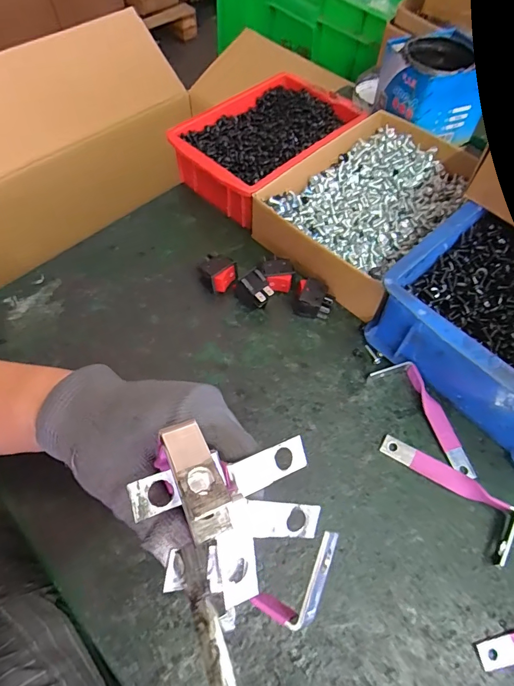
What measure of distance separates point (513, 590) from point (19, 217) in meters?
0.83

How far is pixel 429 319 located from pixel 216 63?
2.449ft

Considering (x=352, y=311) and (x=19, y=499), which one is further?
(x=352, y=311)

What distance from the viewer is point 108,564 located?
28.7 cm

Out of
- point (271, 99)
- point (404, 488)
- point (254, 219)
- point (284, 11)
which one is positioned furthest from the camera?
point (284, 11)

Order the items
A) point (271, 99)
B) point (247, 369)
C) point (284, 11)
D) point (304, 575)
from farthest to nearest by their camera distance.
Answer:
1. point (284, 11)
2. point (271, 99)
3. point (247, 369)
4. point (304, 575)

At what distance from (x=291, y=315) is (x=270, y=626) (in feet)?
0.81

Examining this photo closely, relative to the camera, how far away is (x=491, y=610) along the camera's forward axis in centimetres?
28.1

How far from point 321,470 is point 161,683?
16.9 centimetres

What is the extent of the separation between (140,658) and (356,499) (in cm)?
17.6

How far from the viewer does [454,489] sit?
318 mm

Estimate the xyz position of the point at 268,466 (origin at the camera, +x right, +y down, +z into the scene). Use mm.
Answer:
(5, 56, 190)

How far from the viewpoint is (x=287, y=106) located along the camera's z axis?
489mm

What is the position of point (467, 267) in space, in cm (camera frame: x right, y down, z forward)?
(18.9, -6.8, 37.4)

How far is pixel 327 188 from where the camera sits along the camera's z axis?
43.9 centimetres

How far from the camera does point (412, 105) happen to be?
462 mm

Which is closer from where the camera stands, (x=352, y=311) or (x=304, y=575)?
(x=304, y=575)

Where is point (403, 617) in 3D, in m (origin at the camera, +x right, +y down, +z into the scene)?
(0.098, 0.182, 0.277)

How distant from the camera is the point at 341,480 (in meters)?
0.32

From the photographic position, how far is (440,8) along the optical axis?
1.863 feet

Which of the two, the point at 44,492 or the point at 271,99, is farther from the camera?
the point at 271,99

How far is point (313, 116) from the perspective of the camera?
1.556ft

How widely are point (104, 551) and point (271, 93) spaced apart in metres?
0.51
